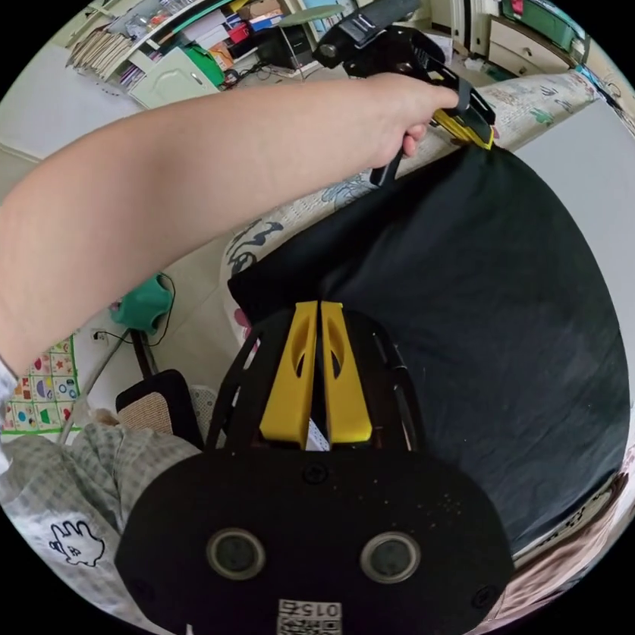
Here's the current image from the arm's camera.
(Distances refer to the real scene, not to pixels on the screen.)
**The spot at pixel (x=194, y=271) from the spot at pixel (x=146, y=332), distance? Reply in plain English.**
Approximately 55.2 cm.

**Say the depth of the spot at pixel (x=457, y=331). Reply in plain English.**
Somewhere near 13.2 cm.

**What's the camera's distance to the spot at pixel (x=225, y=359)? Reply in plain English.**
The spot at pixel (x=225, y=359) sits about 98.7 cm away.

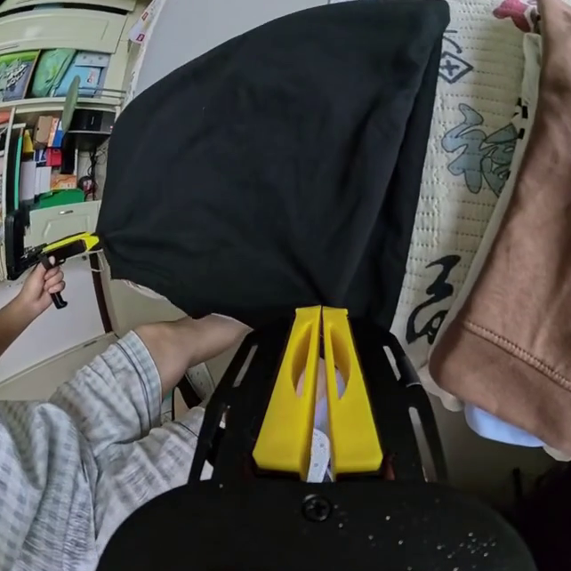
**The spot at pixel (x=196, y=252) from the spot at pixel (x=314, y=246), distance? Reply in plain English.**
Approximately 18.4 cm.

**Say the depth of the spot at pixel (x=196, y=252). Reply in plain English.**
Somewhere near 34.5 cm.

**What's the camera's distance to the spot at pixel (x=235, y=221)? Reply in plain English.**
The spot at pixel (x=235, y=221) sits about 29.2 cm away.

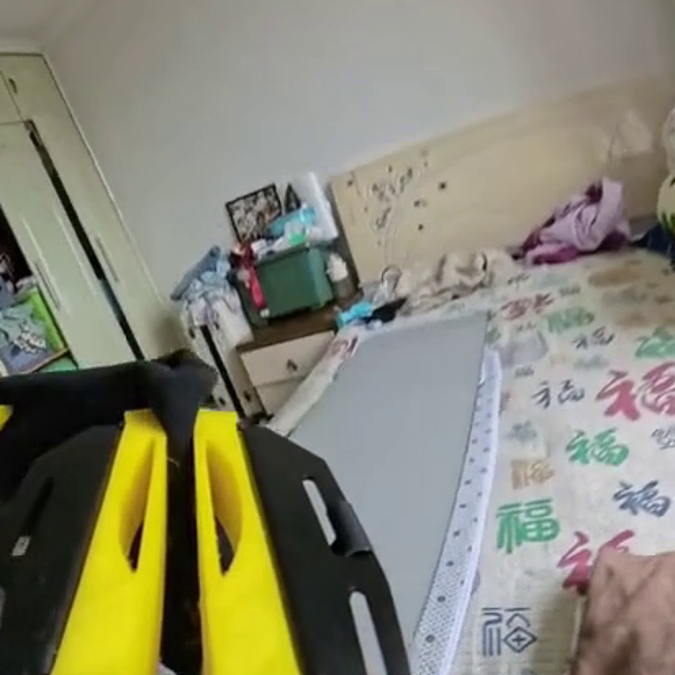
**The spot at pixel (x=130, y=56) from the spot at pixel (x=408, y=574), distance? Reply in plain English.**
Approximately 325.5 cm.

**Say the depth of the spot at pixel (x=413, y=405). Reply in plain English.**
Somewhere near 117.3 cm.

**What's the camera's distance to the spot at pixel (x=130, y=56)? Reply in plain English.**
The spot at pixel (x=130, y=56) sits about 258.5 cm away.

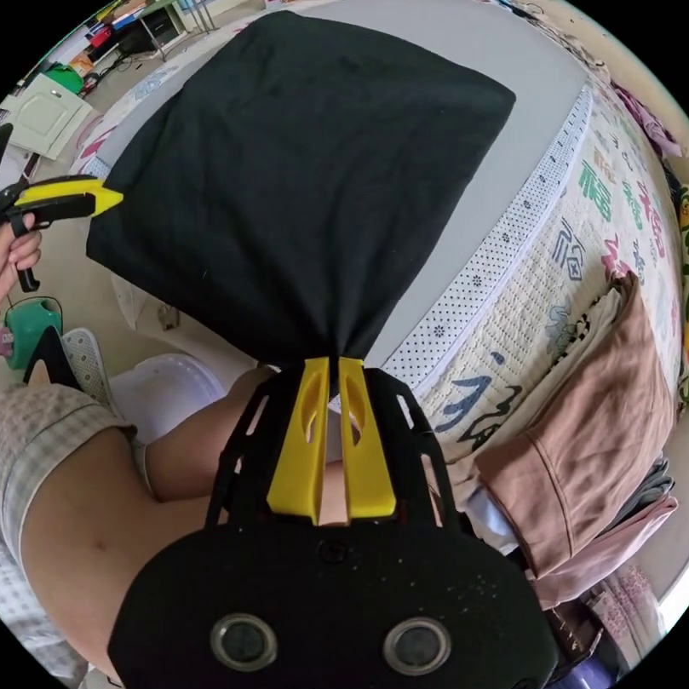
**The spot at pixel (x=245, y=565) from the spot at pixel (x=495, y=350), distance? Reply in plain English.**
Approximately 26.5 cm.

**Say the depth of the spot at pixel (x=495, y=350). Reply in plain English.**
Somewhere near 22.4 cm.

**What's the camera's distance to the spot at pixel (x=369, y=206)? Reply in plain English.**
The spot at pixel (x=369, y=206) sits about 17.9 cm away.

